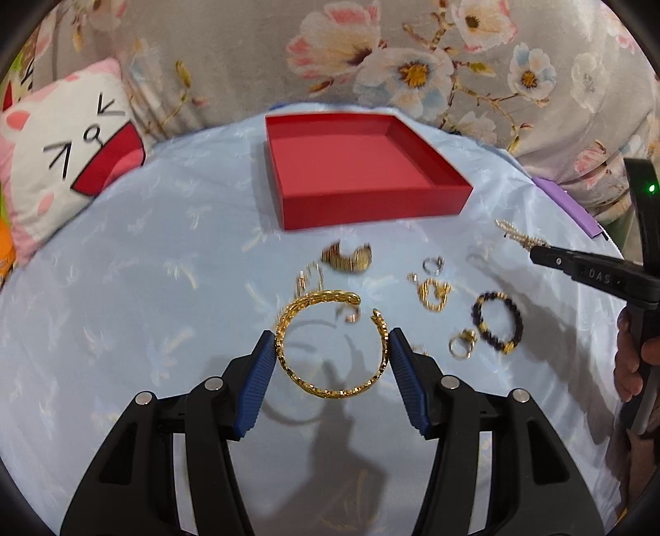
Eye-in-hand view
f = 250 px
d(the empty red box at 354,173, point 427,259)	0.173 metres
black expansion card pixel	black expansion card not visible
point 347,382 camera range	0.155 metres
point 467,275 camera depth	0.235 metres
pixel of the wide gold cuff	345,261
